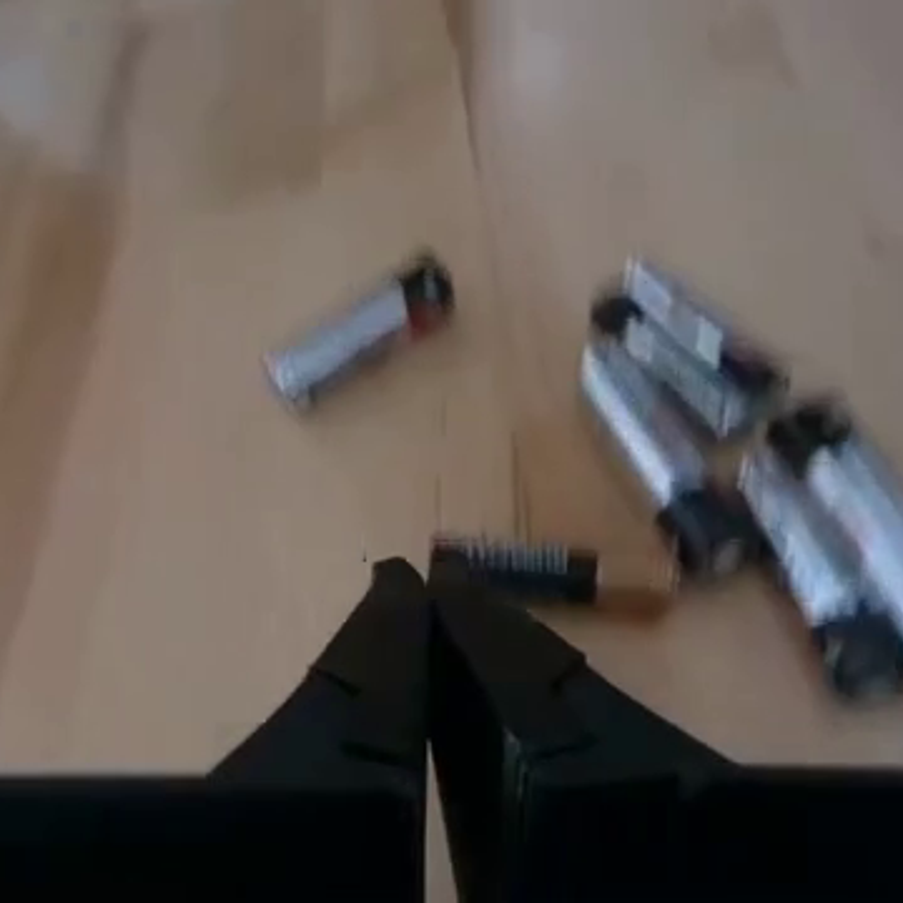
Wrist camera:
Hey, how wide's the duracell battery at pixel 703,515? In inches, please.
0.5 inches

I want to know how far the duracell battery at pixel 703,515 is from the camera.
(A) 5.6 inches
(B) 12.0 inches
A

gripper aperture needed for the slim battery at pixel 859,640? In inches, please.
0.5 inches

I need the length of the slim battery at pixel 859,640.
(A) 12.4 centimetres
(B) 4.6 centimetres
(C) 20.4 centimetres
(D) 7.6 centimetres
B

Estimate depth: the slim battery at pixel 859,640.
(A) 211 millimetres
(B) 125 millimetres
B

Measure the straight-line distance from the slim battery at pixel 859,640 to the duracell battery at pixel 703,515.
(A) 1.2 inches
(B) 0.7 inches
A

